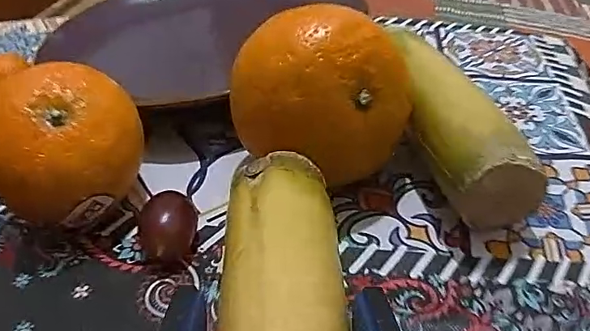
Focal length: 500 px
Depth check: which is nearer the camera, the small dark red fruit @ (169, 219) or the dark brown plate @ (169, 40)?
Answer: small dark red fruit
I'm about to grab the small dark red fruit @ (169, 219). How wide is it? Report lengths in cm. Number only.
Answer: 1.9
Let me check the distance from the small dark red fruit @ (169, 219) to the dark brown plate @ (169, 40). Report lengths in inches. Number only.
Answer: 6.6
